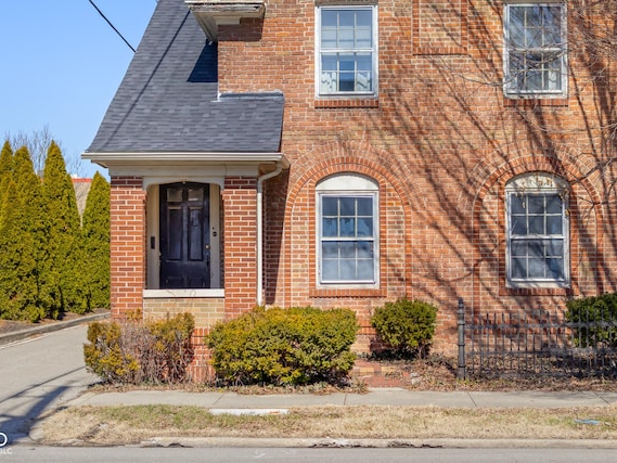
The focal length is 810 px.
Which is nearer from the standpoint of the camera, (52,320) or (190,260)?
(190,260)

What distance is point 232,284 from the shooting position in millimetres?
13204

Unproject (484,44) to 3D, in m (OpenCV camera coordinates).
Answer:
(3.16, -3.36, 14.57)

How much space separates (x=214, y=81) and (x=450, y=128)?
4.40 meters

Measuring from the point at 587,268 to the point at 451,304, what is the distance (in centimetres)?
249

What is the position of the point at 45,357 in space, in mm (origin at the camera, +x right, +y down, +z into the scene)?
(-5459, 2606, 16785)

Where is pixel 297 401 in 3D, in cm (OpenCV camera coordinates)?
(-15, 230, 1095)

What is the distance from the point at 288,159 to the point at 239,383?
437cm

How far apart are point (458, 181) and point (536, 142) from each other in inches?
61.0

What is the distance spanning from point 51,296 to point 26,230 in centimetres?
234

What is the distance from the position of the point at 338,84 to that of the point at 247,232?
3455 mm

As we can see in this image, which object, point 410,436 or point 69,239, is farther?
point 69,239

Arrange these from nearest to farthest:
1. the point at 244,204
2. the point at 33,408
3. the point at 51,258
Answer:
the point at 33,408 → the point at 244,204 → the point at 51,258

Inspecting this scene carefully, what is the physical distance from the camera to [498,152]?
14506mm

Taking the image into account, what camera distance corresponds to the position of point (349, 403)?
10.7 meters

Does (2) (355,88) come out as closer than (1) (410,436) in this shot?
No

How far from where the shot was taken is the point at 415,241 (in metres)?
14.5

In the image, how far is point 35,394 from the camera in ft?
40.0

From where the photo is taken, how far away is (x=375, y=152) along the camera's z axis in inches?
572

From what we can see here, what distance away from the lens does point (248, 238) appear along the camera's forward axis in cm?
1319

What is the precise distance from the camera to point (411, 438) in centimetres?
882

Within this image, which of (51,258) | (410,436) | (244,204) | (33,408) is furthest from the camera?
(51,258)

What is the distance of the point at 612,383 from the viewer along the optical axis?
1197 centimetres
